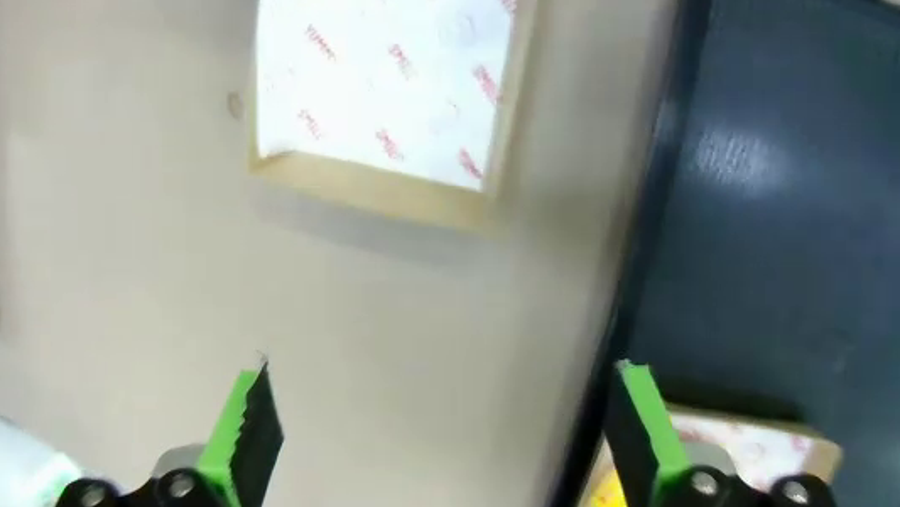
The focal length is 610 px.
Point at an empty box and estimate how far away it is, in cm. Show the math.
Location: (390, 48)
Endpoints: (255, 34), (528, 80)
Apparent size = sqrt((528 - 255)^2 + (80 - 34)^2) = 277 px
True size ≈ 13.7 cm
Depth = focal length * true size / apparent size = 610 * 13.7 / 277 = 30.2 cm
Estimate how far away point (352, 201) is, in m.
0.302
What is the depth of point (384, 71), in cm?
30.4
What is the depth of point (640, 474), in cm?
10.4
